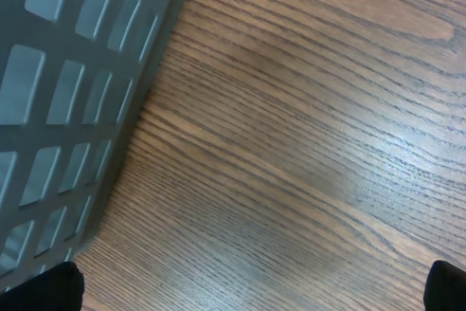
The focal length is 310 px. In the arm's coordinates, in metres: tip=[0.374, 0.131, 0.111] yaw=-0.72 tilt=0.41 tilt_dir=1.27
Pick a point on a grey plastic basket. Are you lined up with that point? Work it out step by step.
Grey plastic basket: at (49, 61)
Spot straight below the gripper: (274, 207)
Error right in the picture ≈ -0.072 m
Error up in the picture ≈ 0.071 m
Picture right, in the arm's axes = (cos(yaw), sin(yaw)) = (cos(-0.72), sin(-0.72)) = (0.752, -0.659)
Picture up, in the arm's axes = (-sin(yaw), cos(yaw)) = (0.659, 0.752)
Move = error right × picture right + error up × picture up = -0.072 × (0.752, -0.659) + 0.071 × (0.659, 0.752) = (-0.007, 0.101) m
Target = tip + move = (0.374, 0.131) + (-0.007, 0.101) = (0.367, 0.232) m
Length of the move = √((-0.007)² + 0.101²) = 0.101 m
Lined up (within 0.02 m)? 0.101 ≥ 0.02, so no
